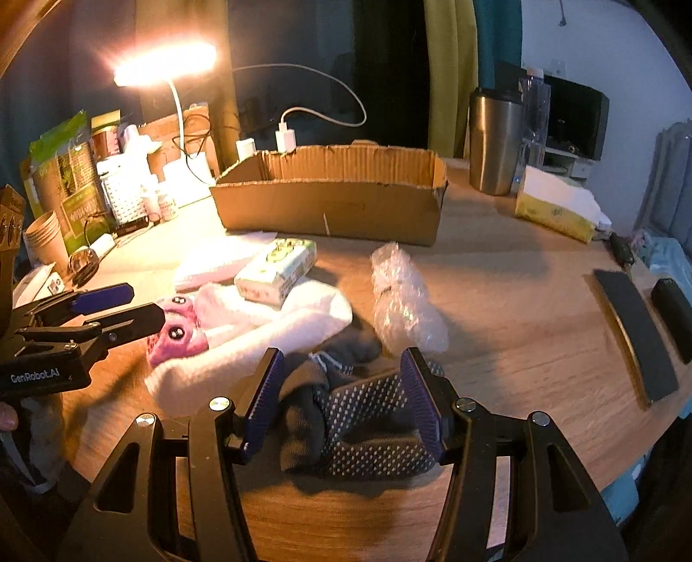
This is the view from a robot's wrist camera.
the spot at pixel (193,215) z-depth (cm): 36.7
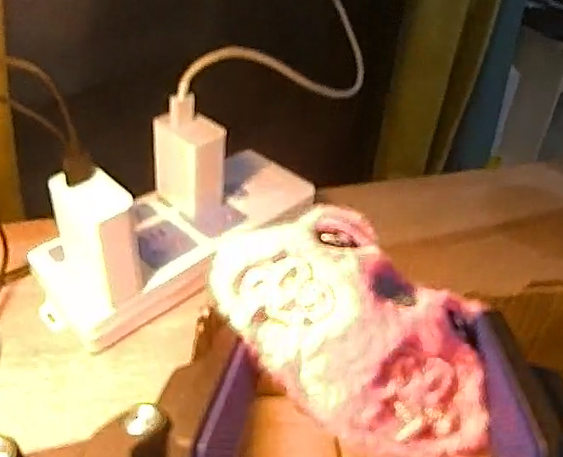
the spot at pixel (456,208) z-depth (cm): 39.8
